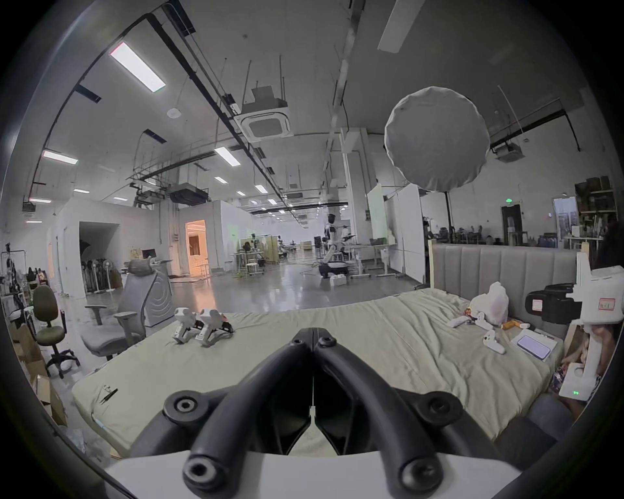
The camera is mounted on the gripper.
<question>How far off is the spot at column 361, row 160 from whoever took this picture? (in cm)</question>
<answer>595.2 centimeters</answer>
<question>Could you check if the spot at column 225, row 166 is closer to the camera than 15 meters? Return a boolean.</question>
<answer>true</answer>
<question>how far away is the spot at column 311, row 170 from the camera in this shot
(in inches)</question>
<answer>309.1 inches</answer>
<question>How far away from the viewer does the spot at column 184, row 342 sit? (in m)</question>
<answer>0.747 meters</answer>
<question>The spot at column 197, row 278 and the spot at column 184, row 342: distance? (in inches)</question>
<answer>239.7 inches</answer>
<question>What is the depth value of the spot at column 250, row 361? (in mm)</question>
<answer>635 millimeters</answer>
